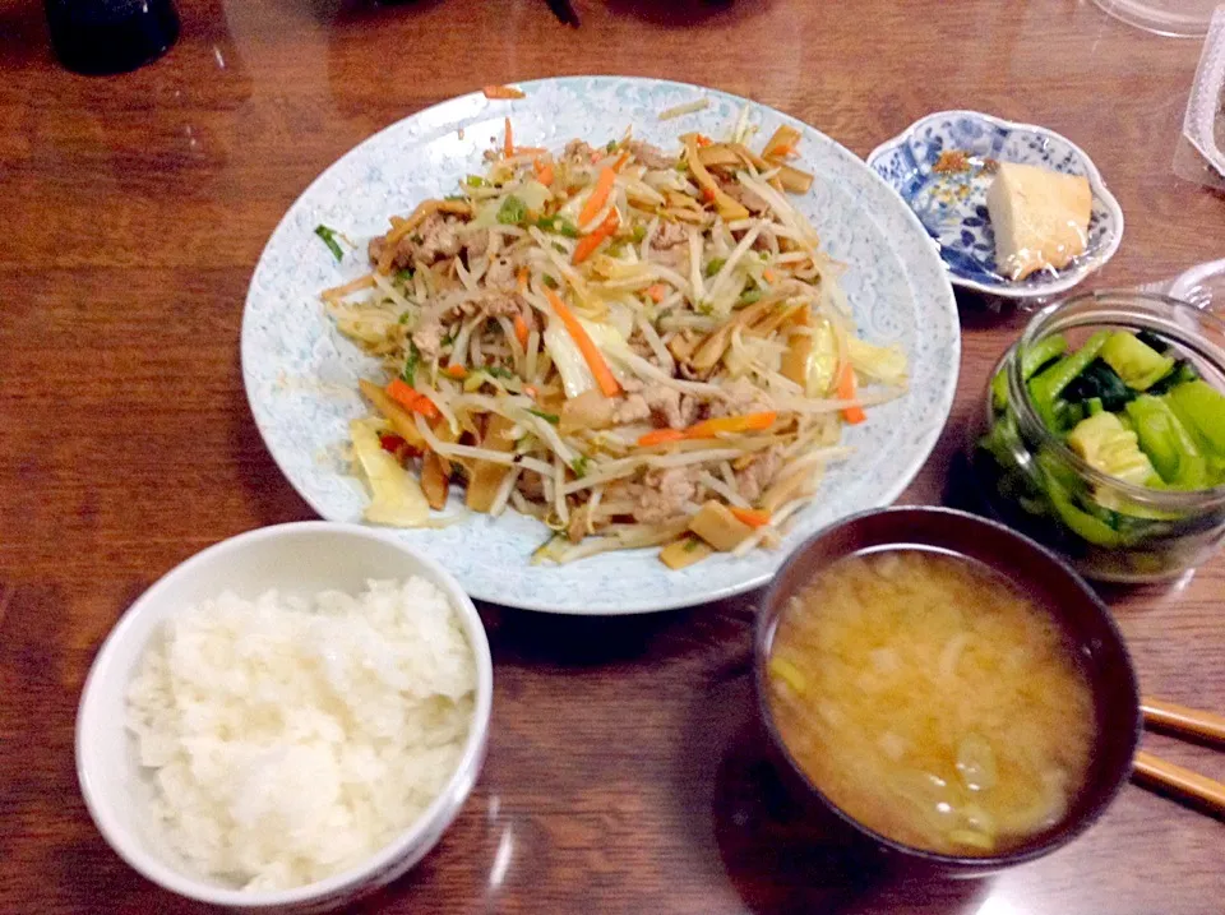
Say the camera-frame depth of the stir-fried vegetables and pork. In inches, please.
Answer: 17.0 inches.
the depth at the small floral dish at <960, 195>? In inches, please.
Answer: 20.2 inches.
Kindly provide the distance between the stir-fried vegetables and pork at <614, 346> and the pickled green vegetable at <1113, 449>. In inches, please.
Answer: 6.4 inches.
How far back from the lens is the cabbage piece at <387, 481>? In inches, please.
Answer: 15.9 inches.
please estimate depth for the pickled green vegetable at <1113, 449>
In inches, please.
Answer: 15.1 inches.
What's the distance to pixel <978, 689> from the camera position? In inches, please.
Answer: 13.4 inches.
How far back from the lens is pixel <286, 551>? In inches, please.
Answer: 13.9 inches.
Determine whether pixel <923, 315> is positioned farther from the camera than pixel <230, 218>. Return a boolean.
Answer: False
